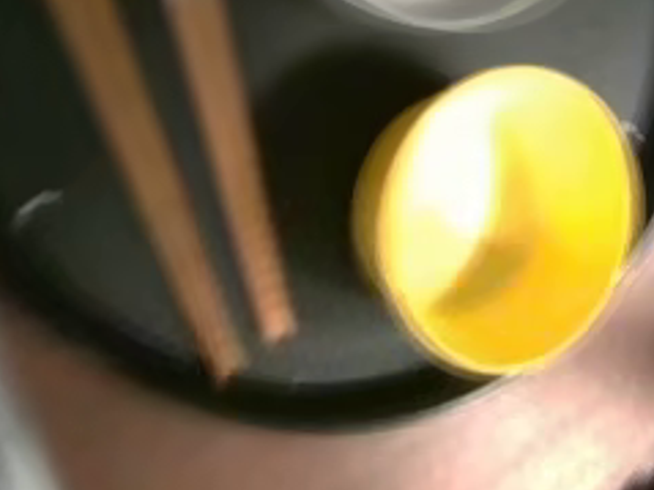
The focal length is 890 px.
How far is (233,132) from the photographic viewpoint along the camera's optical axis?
0.340 m

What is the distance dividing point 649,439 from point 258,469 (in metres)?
0.220

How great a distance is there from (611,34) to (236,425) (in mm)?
246

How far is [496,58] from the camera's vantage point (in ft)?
1.262

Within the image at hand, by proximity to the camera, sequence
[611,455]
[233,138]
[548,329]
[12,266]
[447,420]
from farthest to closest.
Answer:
[611,455] > [447,420] > [548,329] > [233,138] > [12,266]

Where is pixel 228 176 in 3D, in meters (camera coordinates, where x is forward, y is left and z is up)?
(0.342, 0.037, 0.027)

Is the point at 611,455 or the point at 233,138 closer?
the point at 233,138

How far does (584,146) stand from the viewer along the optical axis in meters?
0.368

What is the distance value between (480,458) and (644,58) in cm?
20.8

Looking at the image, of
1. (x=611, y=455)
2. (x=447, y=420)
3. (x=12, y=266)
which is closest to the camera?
(x=12, y=266)

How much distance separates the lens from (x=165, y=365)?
13.42 inches

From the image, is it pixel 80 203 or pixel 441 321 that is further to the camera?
pixel 441 321

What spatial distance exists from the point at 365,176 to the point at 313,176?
23 millimetres

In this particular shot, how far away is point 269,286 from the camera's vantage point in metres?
0.358

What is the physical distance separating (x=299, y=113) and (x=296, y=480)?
0.505 ft

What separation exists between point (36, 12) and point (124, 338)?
120mm

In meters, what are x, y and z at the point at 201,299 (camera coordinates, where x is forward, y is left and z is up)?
(0.345, 0.047, -0.020)

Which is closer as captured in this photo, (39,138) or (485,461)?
(39,138)

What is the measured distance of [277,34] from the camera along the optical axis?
0.340m

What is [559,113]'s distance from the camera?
361 millimetres

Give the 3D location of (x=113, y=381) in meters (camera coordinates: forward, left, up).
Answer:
(0.342, 0.079, -0.050)

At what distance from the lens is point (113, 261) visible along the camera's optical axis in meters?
0.329

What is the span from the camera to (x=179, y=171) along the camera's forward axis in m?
0.334
